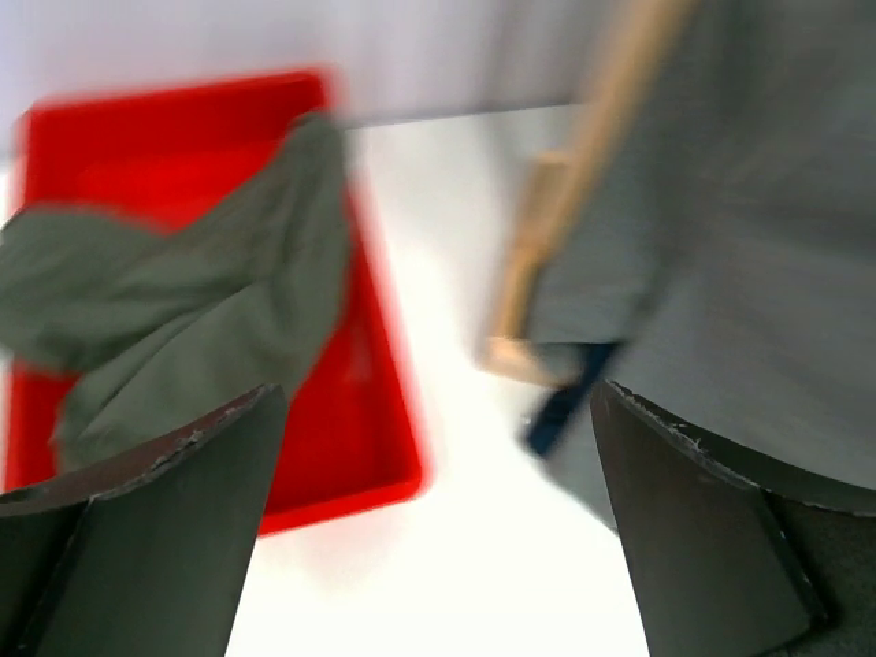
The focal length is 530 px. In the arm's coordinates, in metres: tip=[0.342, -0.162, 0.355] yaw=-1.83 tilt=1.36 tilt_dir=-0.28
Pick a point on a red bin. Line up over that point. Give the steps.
Red bin: pixel (370, 452)
Spot straight below the gripper: (415, 535)
Error right in the image: about -0.041 m
Error up in the image: about 0.068 m
Image right, in the arm's axes = (cos(yaw), sin(yaw)) = (cos(-1.83), sin(-1.83)) = (-0.256, -0.967)
Image up, in the arm's axes = (-sin(yaw), cos(yaw)) = (0.967, -0.256)
Move = error right * image right + error up * image up = -0.041 * (-0.256, -0.967) + 0.068 * (0.967, -0.256) = (0.076, 0.022) m
Target = tip + move = (0.342, -0.162) + (0.076, 0.022) = (0.418, -0.140) m
Length of the move = sqrt(0.076^2 + 0.022^2) = 0.079 m
Already lined up (within 0.02 m)? 0.079 >= 0.02, so no
